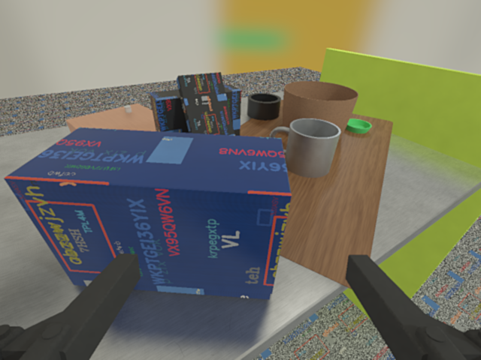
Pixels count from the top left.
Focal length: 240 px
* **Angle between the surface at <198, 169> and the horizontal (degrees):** 0
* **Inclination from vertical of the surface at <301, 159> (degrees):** 0
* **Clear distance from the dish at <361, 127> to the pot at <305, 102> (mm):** 16
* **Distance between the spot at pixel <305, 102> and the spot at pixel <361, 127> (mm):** 220
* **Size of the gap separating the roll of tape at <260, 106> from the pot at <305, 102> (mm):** 32
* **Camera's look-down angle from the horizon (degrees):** 36
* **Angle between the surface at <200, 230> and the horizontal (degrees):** 90
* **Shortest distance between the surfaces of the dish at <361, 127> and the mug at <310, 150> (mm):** 175
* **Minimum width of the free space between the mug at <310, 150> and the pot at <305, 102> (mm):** 48
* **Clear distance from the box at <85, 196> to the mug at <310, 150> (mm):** 158
